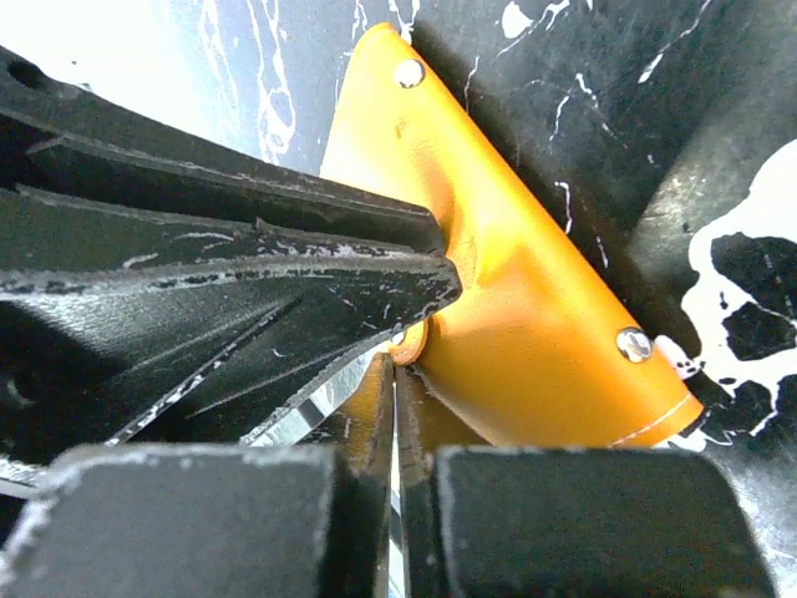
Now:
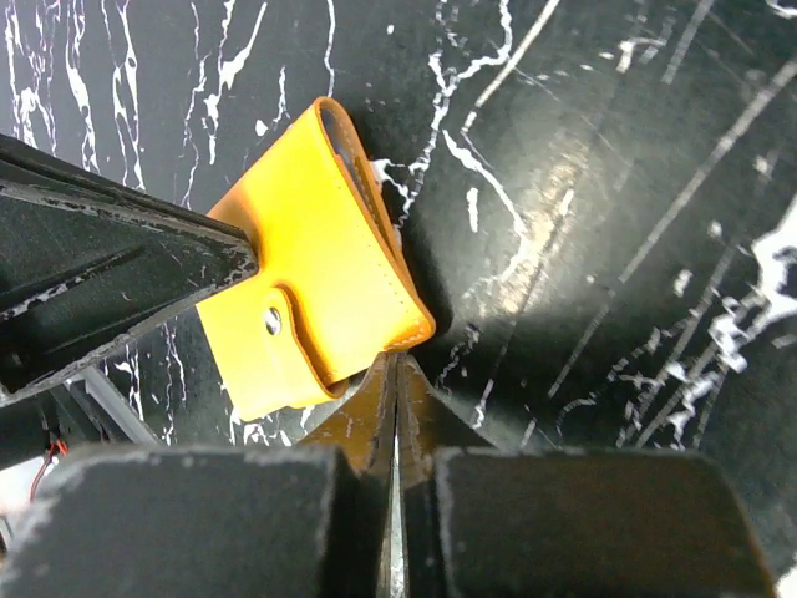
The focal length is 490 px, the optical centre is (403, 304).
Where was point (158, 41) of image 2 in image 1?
out of view
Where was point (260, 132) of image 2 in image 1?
[513, 30]
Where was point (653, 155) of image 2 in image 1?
out of view
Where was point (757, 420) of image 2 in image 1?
out of view
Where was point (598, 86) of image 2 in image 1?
out of view
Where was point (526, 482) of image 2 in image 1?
on the gripper
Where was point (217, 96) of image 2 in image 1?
out of view
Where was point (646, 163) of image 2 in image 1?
out of view
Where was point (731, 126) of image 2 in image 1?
out of view
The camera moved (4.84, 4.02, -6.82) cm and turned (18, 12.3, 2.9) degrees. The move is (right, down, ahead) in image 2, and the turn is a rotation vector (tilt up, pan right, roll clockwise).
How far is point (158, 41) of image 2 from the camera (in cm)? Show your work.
Same point in image 1: out of view, so can't triangulate
Depth by eye ≈ 20.1 cm
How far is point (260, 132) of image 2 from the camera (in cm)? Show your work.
Same point in image 1: (513, 30)
Lens distortion: small
Without the rotation = (513, 30) rotated by (-18, -12.3, -2.9) degrees = (391, 209)
Disparity in x = 391 − 260 = 131 px
Pixels from centre = 391 − 403 = -12 px
Depth = (focal length × move right − pixels from centre × move ahead) / disparity = (490 × 4.84 − (-12) × (-6.82)) / 131 = (2371.6 − 81.84) / 131 = 2289.76 / 131 = 17.5 cm
